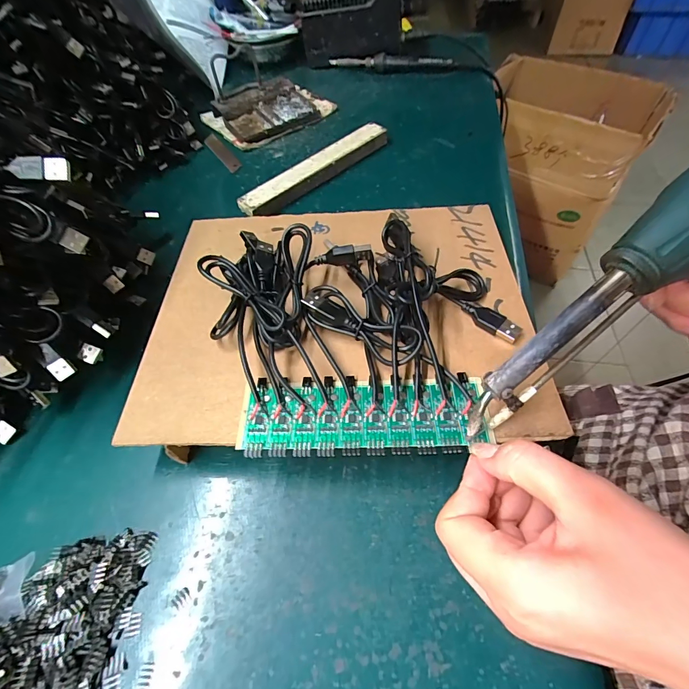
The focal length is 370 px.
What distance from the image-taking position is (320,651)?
18.4 cm

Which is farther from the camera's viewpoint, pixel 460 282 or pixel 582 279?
pixel 582 279

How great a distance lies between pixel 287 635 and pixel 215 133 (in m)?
0.537

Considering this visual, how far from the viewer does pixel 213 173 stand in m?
0.443

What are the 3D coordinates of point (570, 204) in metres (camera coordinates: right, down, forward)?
(0.644, -0.397, 1.066)

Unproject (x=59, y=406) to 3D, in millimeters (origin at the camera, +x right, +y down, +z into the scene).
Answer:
(-205, 45, 269)

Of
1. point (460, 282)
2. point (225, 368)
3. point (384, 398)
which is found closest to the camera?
point (384, 398)

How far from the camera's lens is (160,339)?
0.853ft

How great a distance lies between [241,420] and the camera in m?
0.218

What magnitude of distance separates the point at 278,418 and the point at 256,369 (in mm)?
37

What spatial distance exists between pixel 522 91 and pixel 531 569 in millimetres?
1453

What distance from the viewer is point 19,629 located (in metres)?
0.183

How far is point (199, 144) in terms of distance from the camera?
0.475 m

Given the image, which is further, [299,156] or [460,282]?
[299,156]

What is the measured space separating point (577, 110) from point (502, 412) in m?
1.376

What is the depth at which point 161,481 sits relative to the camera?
0.237 m

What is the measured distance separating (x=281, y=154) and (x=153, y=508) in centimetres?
40.6

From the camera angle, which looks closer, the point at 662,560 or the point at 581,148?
the point at 662,560

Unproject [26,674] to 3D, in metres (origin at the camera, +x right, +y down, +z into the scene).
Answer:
(-0.148, 0.153, 0.174)

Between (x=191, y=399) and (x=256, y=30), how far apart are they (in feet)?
2.101

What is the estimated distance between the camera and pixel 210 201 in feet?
1.363

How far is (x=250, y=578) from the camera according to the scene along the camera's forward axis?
20.3cm

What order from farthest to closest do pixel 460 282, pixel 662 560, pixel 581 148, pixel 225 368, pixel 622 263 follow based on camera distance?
pixel 581 148 → pixel 460 282 → pixel 225 368 → pixel 622 263 → pixel 662 560
